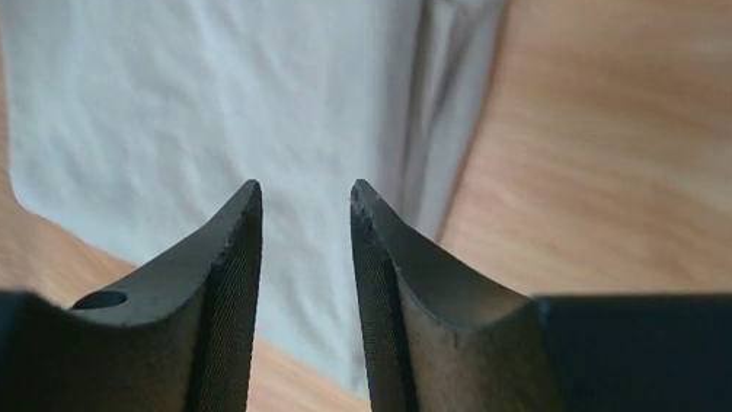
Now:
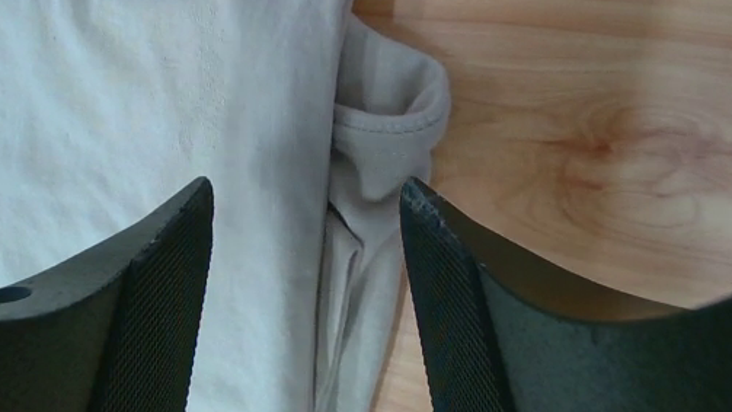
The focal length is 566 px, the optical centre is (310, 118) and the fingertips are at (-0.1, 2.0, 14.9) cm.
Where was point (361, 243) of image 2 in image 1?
[463, 12]
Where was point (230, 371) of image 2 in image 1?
[330, 142]
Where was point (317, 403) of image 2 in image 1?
[408, 173]
